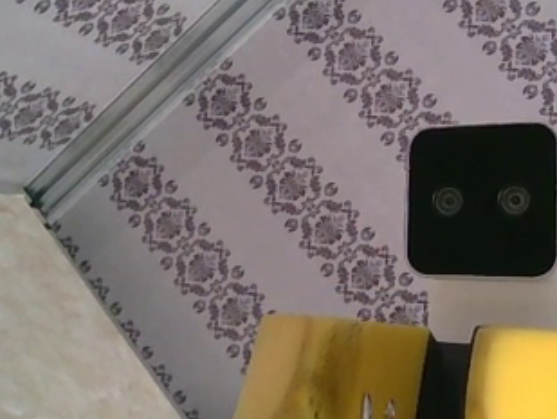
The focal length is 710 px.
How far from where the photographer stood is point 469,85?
68.7 cm

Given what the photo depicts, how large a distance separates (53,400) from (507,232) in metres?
0.455

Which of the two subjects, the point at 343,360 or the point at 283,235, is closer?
the point at 343,360

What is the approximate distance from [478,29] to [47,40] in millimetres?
401

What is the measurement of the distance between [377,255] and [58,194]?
35.8 centimetres

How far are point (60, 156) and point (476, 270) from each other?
2.237 ft

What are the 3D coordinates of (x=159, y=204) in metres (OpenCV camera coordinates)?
(-0.126, -0.005, 0.790)

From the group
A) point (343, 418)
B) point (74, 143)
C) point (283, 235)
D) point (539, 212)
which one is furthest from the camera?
point (74, 143)

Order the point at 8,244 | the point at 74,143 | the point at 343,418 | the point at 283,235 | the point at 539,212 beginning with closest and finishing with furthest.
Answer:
the point at 343,418 < the point at 539,212 < the point at 8,244 < the point at 283,235 < the point at 74,143

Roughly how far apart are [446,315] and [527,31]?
0.556 m

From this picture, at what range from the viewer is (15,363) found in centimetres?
55.0

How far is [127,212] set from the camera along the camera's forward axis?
0.802m

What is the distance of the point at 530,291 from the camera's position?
0.600ft

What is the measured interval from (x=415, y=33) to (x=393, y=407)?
0.623 m

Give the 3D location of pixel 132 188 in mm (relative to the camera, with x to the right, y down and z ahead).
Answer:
(-157, -23, 802)

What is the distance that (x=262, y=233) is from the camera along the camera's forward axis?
29.50 inches

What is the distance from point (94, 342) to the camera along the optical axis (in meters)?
0.650

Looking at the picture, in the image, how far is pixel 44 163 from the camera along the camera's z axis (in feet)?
2.603

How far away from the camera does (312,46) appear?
0.743m

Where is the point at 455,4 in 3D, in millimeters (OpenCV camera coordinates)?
(178, -205, 696)

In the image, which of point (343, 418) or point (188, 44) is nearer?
point (343, 418)

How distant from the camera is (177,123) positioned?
0.789m

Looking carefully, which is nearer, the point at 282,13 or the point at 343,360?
the point at 343,360
